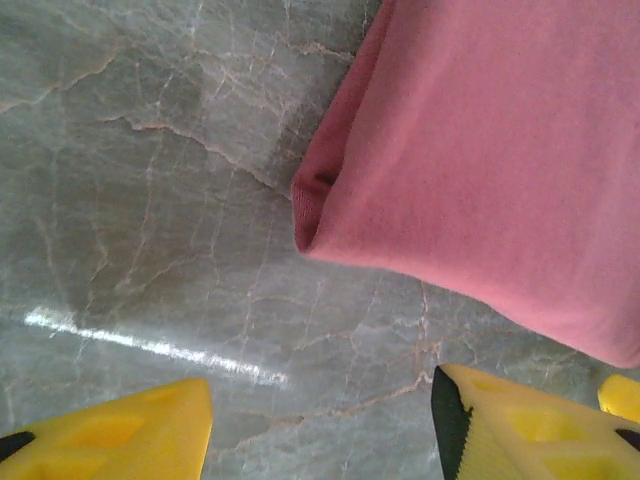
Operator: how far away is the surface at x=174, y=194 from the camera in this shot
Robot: Approximately 104 millimeters
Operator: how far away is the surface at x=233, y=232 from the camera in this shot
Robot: Approximately 114 millimeters
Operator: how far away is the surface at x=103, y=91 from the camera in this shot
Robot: Approximately 90 millimeters
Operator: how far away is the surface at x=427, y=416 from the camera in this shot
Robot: Approximately 179 millimeters
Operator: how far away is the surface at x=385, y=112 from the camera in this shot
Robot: Approximately 108 millimeters
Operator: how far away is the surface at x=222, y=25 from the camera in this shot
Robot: Approximately 95 millimeters
